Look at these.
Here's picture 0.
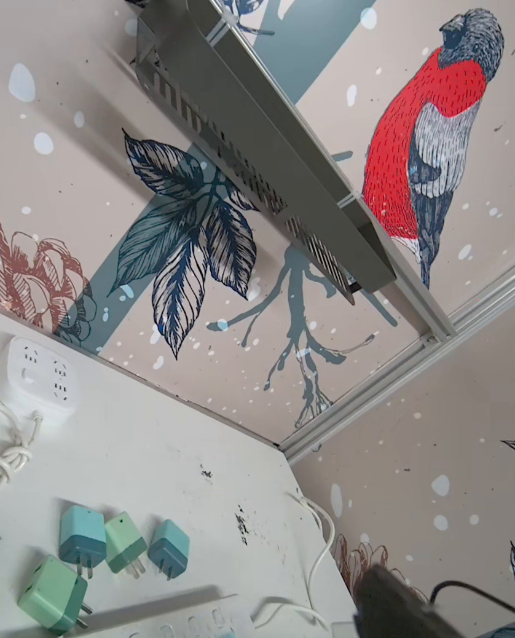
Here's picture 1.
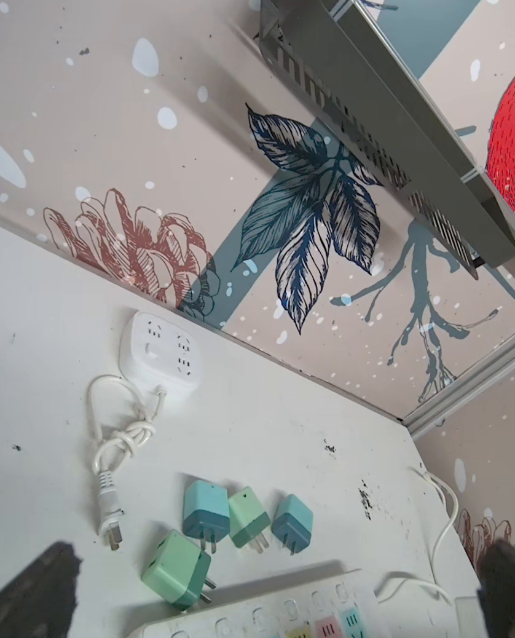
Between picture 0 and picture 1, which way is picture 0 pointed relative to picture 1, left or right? Right.
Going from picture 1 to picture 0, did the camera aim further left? No.
